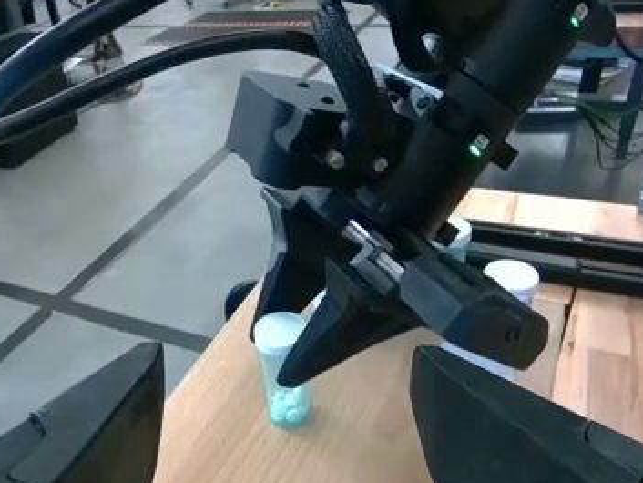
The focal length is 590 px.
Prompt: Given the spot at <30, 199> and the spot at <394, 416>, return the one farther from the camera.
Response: the spot at <30, 199>

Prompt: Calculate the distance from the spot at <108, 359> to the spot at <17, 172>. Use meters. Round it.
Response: approx. 1.6 m

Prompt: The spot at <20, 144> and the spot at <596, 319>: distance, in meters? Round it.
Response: approx. 3.1 m

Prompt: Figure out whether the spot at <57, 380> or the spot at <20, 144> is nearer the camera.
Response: the spot at <57, 380>

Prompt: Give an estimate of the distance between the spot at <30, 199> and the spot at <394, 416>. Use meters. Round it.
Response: approx. 2.7 m

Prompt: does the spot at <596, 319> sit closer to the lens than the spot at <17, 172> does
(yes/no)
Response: yes

